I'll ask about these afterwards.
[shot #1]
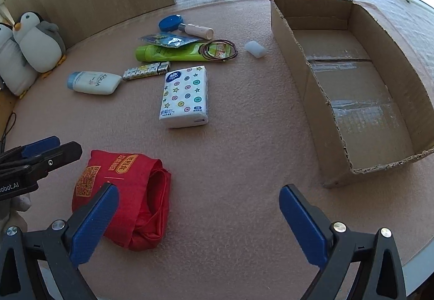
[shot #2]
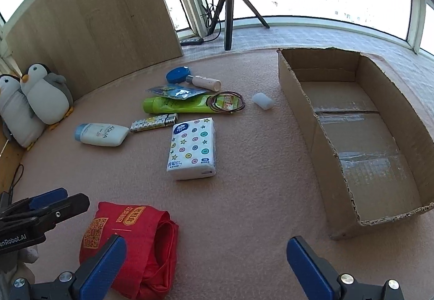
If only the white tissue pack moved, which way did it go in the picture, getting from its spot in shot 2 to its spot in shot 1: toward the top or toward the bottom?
toward the top
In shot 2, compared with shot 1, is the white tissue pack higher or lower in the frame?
lower
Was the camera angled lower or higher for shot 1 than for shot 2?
lower
